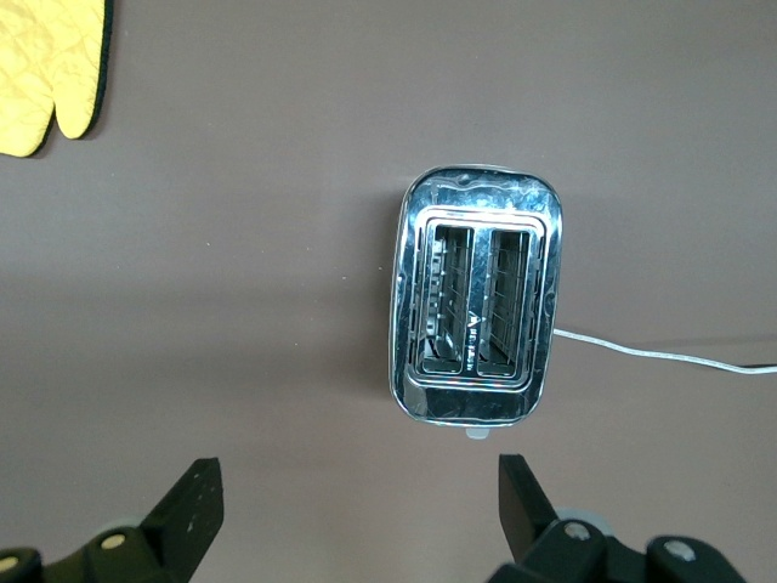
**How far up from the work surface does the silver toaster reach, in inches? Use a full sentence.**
In this pose, the height of the silver toaster is 7.4 inches.

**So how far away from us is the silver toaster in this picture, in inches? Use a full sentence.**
The silver toaster is at a depth of 17.2 inches.

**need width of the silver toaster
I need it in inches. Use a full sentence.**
To fit around the silver toaster, the fingers should spread 6.2 inches.

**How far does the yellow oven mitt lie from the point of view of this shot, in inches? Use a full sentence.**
The distance between the lens and the yellow oven mitt is 22.5 inches.

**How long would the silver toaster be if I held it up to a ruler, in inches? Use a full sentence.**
In real life, the silver toaster is about 9.9 inches long.

